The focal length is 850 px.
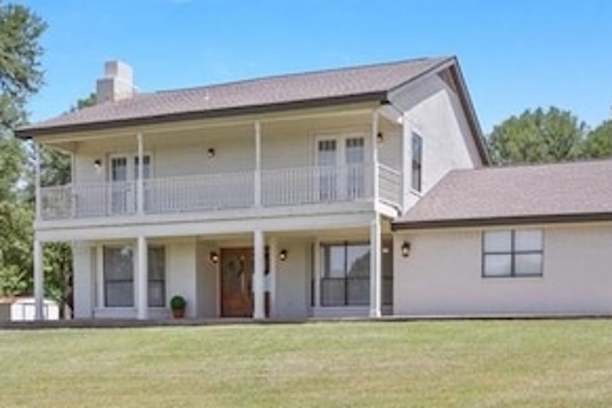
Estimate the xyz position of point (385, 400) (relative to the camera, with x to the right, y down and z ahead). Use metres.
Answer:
(0.90, 2.22, 9.33)

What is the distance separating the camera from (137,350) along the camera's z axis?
50.1 feet

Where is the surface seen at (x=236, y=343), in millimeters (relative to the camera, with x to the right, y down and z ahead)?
(-1250, 2538, 15215)

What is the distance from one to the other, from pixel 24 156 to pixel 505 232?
15865 millimetres

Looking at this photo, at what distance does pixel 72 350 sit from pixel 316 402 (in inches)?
309

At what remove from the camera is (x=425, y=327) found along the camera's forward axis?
1625 cm

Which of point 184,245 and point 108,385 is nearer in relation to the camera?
point 108,385

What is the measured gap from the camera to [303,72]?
1017 inches

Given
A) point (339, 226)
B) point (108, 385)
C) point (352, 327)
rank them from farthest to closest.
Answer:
point (339, 226) > point (352, 327) > point (108, 385)

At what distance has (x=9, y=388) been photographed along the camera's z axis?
12.0 metres

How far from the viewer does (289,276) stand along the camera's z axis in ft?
73.6

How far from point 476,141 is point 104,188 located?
38.5 ft

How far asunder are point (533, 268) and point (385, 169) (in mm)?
4240

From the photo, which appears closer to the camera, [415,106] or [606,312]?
[606,312]

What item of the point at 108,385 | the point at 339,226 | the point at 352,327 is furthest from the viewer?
the point at 339,226

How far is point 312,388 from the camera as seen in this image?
10559 mm

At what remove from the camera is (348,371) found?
1175 centimetres

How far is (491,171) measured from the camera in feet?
76.4

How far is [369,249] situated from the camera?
21.7 meters

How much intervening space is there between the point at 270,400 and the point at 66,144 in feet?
54.2

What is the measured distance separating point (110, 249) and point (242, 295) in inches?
158

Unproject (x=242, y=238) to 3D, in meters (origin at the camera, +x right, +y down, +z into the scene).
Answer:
(-1.69, 0.97, 23.02)
